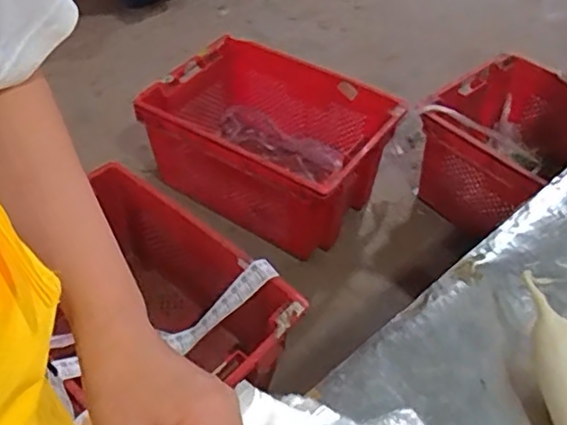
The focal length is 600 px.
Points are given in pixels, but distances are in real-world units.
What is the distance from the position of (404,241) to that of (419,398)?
4.707 feet

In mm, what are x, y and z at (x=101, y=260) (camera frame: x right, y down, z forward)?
(-113, 30, 371)

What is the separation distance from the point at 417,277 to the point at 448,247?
0.445ft

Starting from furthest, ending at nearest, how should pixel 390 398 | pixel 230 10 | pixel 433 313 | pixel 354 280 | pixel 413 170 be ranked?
pixel 230 10 → pixel 413 170 → pixel 354 280 → pixel 433 313 → pixel 390 398

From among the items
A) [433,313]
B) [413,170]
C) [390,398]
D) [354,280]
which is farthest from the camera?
[413,170]

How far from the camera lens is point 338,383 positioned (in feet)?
1.857

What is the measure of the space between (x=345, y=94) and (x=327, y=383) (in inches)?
52.60

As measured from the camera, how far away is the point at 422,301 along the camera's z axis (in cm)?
64.4

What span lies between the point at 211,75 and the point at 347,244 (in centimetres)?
70.1

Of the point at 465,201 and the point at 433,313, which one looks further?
the point at 465,201

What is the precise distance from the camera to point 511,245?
705mm

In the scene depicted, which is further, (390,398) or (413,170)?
(413,170)

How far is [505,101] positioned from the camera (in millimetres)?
1976

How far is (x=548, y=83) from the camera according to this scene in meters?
1.883

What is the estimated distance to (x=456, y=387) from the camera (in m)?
0.572

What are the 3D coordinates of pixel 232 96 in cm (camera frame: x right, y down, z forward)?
(-16.9, -38.2, 197.3)

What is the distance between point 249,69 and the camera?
6.539 feet

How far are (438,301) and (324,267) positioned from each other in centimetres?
115.3

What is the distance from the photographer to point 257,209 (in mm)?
1757

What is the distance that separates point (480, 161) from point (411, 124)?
451mm

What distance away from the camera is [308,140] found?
2049mm

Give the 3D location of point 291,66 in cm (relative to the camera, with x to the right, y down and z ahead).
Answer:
(2.6, -46.2, 190.4)

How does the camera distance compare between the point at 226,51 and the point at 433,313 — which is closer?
the point at 433,313
